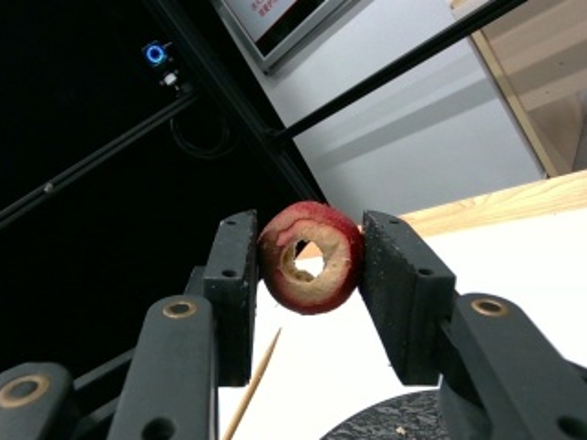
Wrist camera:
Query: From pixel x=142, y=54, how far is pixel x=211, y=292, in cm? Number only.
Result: 158
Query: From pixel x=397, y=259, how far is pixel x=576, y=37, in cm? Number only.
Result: 150
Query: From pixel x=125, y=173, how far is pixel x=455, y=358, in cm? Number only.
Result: 140
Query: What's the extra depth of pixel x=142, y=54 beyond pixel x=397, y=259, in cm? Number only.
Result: 135
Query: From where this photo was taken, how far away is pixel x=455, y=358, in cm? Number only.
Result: 7
